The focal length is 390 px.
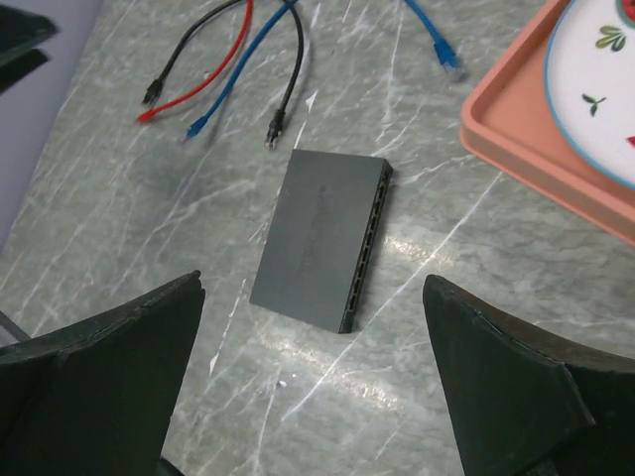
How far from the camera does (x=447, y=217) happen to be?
1.101ft

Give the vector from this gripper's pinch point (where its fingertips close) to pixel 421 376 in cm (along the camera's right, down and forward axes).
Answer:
(8.4, 9.6, 16.9)

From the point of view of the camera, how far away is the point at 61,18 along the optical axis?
2.185 feet

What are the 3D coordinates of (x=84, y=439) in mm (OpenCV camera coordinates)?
(-50, 42, 80)

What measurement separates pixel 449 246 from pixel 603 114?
14.3 centimetres

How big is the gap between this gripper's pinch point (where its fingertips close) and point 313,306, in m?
0.203

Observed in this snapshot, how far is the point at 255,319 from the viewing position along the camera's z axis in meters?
0.400

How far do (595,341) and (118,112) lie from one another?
64.8 cm

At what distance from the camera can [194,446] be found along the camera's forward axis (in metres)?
0.402

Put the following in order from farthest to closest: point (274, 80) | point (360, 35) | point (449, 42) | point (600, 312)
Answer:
point (274, 80) > point (360, 35) > point (449, 42) > point (600, 312)

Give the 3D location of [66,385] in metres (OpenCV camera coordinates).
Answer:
(-0.050, 0.029, 0.074)

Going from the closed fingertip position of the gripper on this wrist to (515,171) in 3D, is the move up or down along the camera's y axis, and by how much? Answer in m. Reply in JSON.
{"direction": "up", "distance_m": 0.071}

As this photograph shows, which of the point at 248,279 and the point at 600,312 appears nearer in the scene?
the point at 600,312

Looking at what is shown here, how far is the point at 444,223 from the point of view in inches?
13.23

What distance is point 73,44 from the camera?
688mm

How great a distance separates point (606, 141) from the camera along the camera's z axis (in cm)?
26.8

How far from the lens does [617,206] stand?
0.830ft

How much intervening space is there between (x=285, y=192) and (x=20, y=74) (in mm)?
291

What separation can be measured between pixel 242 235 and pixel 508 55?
0.990 ft

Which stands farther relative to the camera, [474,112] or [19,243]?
[19,243]

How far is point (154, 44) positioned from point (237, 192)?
31.7 cm

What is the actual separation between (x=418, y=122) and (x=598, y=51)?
14.3cm

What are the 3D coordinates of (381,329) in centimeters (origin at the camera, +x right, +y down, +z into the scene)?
(4.9, 8.2, 34.1)

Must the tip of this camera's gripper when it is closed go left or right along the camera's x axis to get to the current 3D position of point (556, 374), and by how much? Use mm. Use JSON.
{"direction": "right", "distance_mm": 44}

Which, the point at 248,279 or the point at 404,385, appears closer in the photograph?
the point at 404,385

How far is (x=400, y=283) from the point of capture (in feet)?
1.122

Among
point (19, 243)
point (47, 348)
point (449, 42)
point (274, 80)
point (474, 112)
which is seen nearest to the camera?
point (47, 348)
